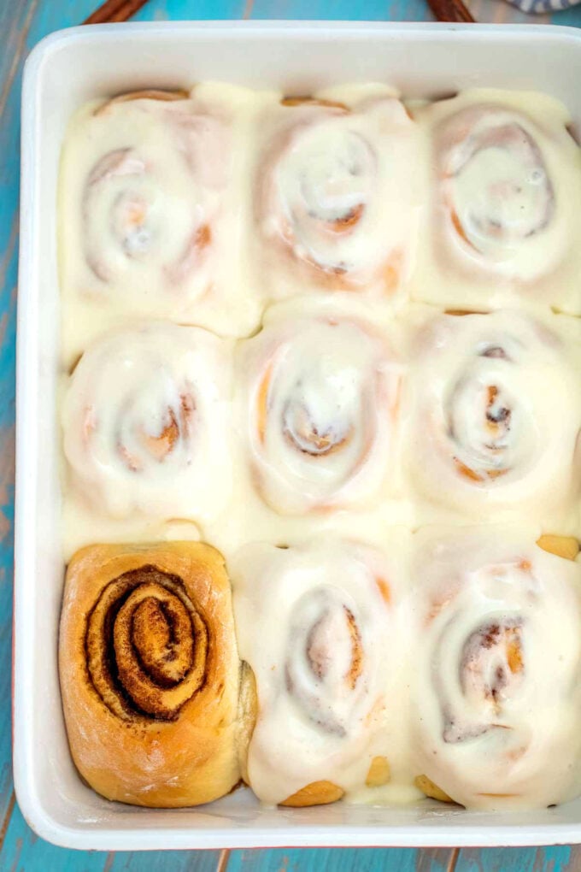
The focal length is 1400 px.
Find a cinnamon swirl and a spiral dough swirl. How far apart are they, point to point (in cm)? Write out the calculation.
Cinnamon swirl: pixel (154, 214), depth ≈ 53.0 cm
Spiral dough swirl: pixel (315, 659), depth ≈ 50.9 cm
Gap across the image ≈ 17.5 cm
Depth gap = 53.0 - 50.9 = 2.1 cm
Straight-line distance = √(gap across the image² + depth gap²) = √(17.5² + 2.1²) = 17.6 cm
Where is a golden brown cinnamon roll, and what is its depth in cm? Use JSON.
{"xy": [150, 673], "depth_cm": 51.0}
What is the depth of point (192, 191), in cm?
53.5
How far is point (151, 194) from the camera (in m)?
0.530
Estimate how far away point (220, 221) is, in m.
0.540
